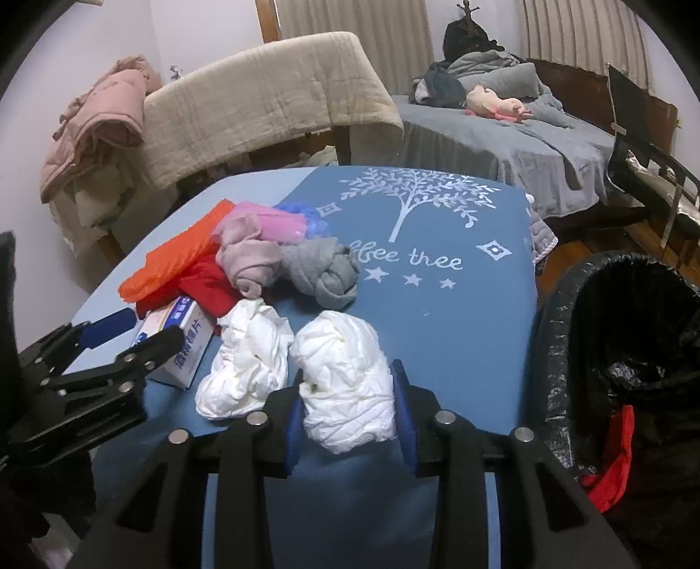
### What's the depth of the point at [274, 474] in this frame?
6.4 cm

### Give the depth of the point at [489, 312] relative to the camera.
17.2 cm

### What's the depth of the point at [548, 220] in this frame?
78.2 cm

